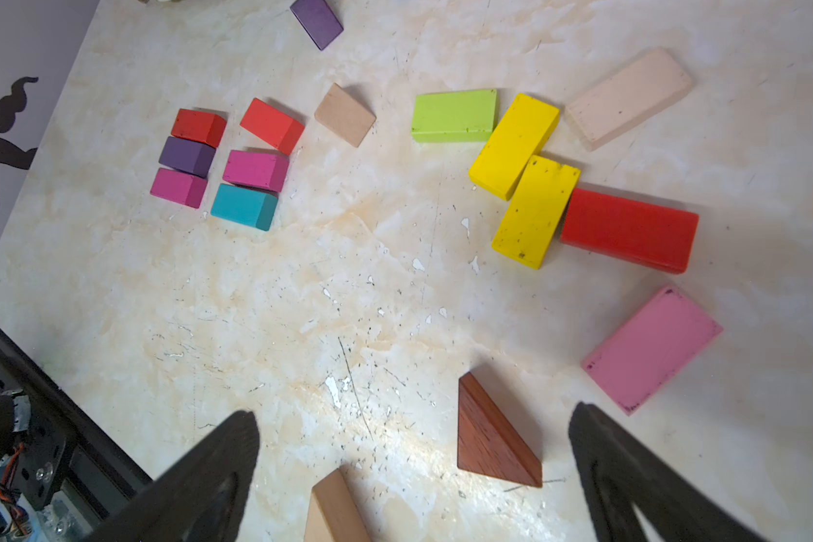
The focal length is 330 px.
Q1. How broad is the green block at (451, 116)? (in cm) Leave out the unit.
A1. 3.3

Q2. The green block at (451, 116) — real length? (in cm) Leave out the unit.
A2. 5.9

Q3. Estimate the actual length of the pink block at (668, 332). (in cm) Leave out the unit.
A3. 6.0

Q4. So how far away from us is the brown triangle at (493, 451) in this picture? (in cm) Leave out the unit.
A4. 16.7

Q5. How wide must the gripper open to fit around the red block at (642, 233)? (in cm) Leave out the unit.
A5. 3.1

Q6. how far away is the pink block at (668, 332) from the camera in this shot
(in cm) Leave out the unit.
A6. 16.3

